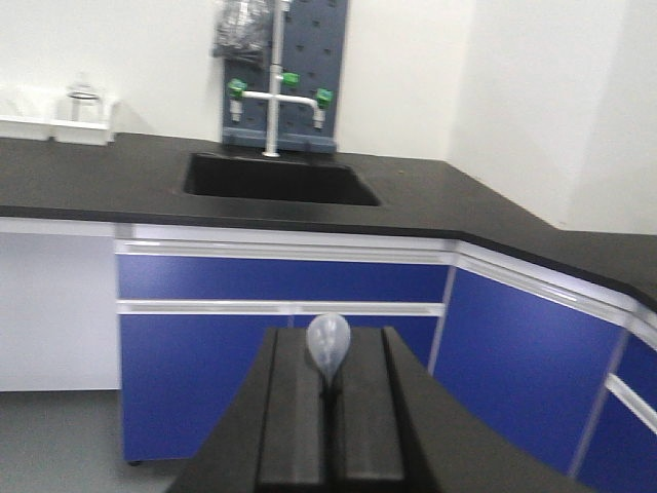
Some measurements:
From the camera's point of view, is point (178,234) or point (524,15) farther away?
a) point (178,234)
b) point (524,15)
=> b) point (524,15)
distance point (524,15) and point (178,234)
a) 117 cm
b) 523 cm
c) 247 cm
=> a) 117 cm
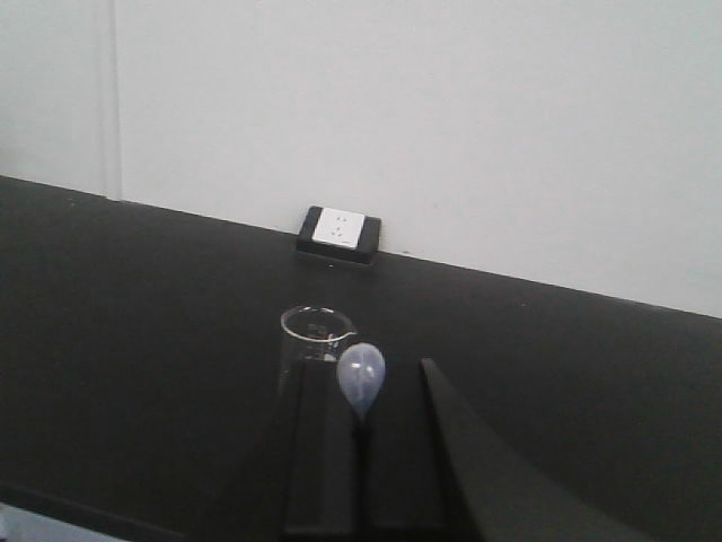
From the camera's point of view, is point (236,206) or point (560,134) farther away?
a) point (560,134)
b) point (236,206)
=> b) point (236,206)
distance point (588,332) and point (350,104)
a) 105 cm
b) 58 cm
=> b) 58 cm
